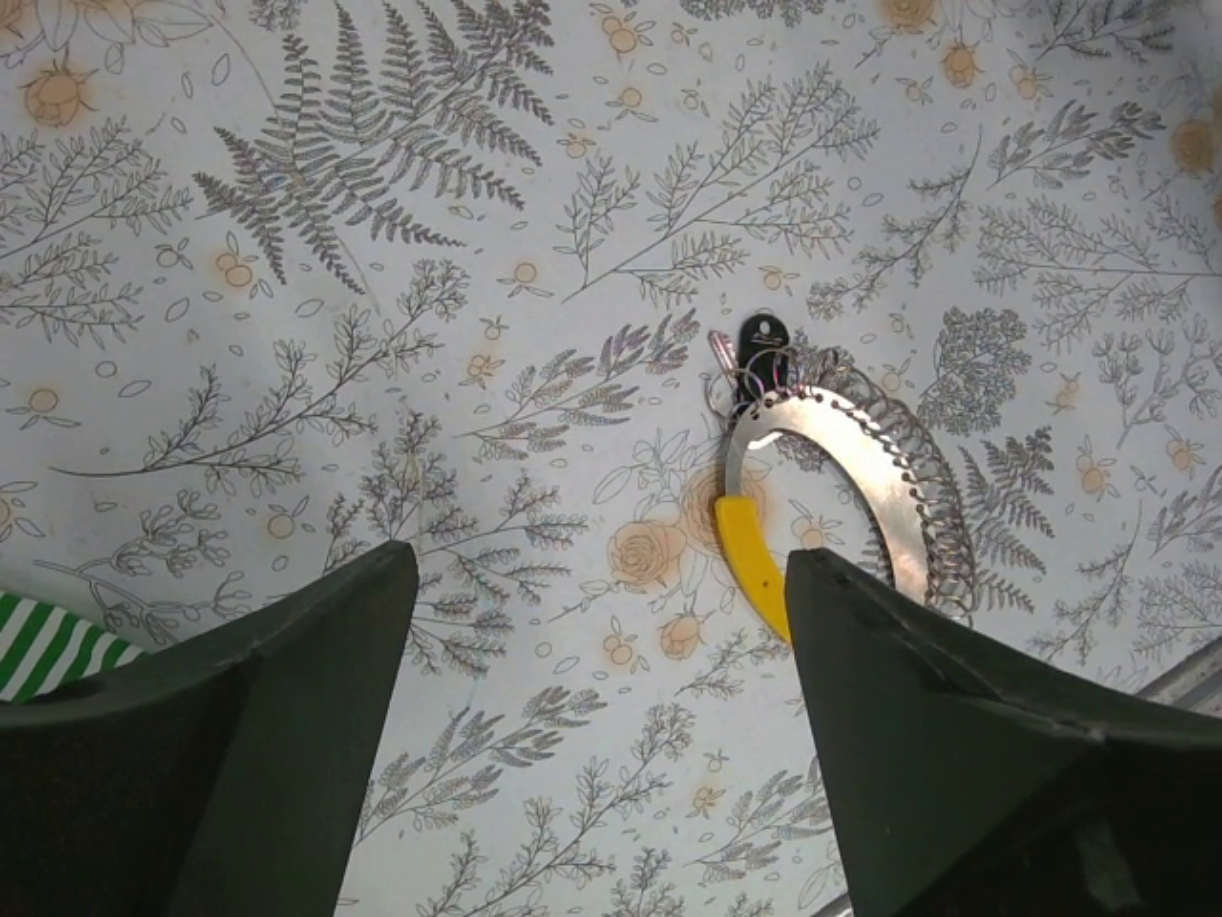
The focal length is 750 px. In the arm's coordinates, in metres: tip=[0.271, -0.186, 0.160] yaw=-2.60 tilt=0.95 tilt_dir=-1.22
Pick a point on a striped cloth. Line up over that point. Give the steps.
Striped cloth: pixel (52, 648)
Spot straight below the gripper: (503, 534)
Gap right in the image ≈ -0.152 m
Gap up in the image ≈ -0.038 m
Image right, in the arm's axes = (cos(yaw), sin(yaw)) = (cos(-2.60), sin(-2.60)) = (-0.857, -0.516)
Image up, in the arm's axes = (-sin(yaw), cos(yaw)) = (0.516, -0.857)
Move = gap right × image right + gap up × image up = -0.152 × (-0.857, -0.516) + (-0.038) × (0.516, -0.857) = (0.111, 0.111) m
Target = tip + move = (0.271, -0.186) + (0.111, 0.111) = (0.382, -0.075) m
Distance to move = √(0.111² + 0.111²) = 0.157 m
Lined up to begin with (within 0.02 m)? 0.157 ≥ 0.02, so no
